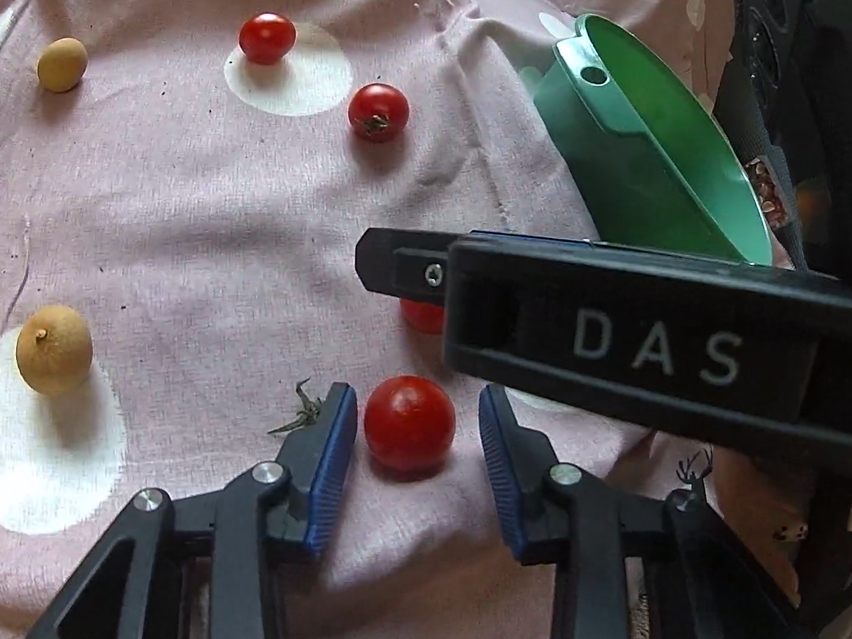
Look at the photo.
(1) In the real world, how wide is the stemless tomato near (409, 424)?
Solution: 1 in
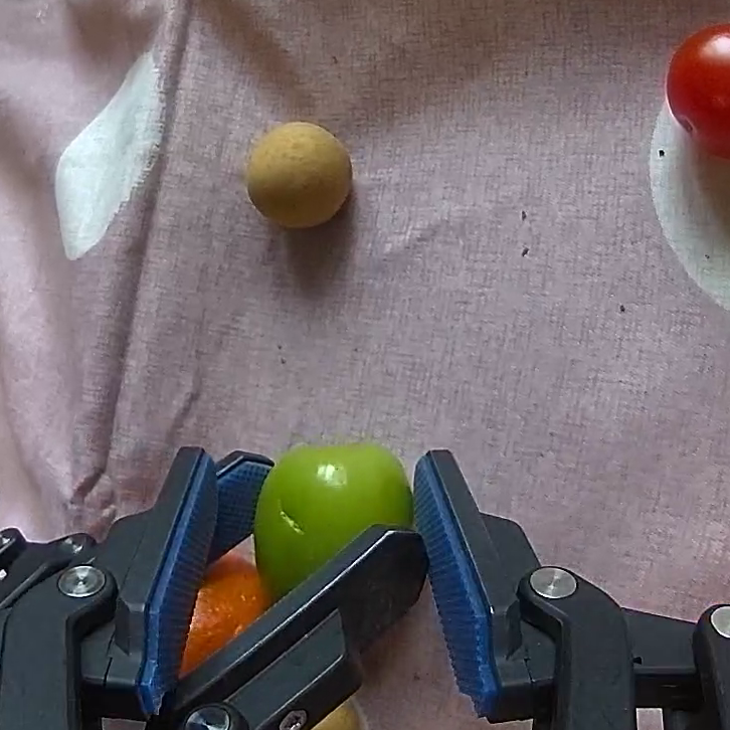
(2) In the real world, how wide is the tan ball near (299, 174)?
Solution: 1 in
